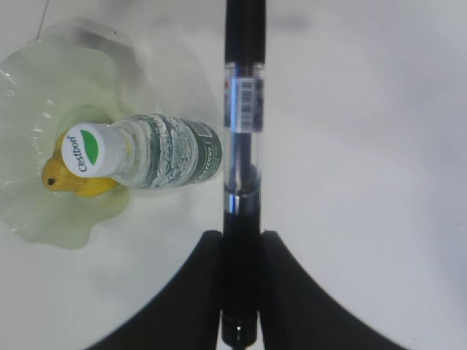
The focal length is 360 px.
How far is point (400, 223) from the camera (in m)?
0.314
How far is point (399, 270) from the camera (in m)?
0.316
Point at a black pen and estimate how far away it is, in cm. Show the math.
Location: (245, 21)
Opposite edges: (224, 174), (260, 174)
Span in the image = 260 - 224 = 36 px
True span: about 1.0 cm
Distance = focal length * true span / span in the image = 360 * 1.0 / 36 = 10.0 cm
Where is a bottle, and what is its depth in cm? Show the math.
Location: (153, 151)
Opposite edges: (141, 115), (141, 188)
Span in the image = 188 - 115 = 73 px
True span: about 5.3 cm
Distance = focal length * true span / span in the image = 360 * 5.3 / 73 = 26.1 cm
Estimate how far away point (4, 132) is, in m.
0.420
